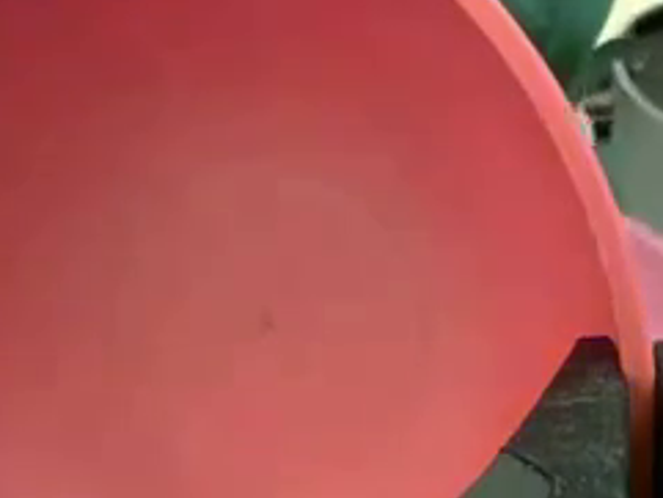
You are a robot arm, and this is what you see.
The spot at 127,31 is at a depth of 14.2 cm.
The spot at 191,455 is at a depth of 16.0 cm.
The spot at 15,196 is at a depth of 15.9 cm.
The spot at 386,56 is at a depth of 12.5 cm.
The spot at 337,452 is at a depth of 14.8 cm.
